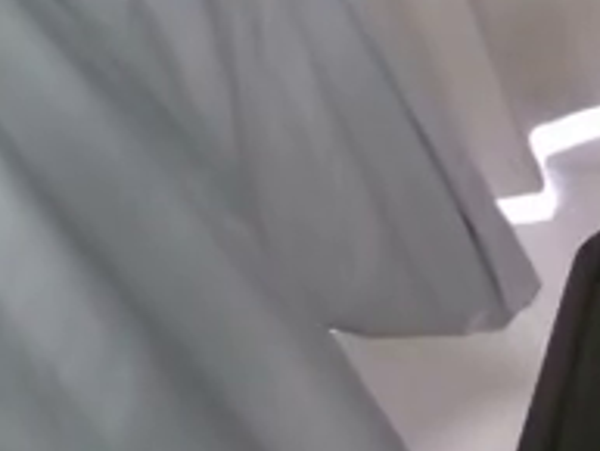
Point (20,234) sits 40.5 centimetres from the camera.
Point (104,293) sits 43.5 centimetres from the camera.
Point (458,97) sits 134.3 centimetres from the camera.
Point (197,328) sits 47.4 centimetres from the camera.
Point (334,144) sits 73.9 centimetres from the camera.
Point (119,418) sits 43.8 centimetres from the camera.
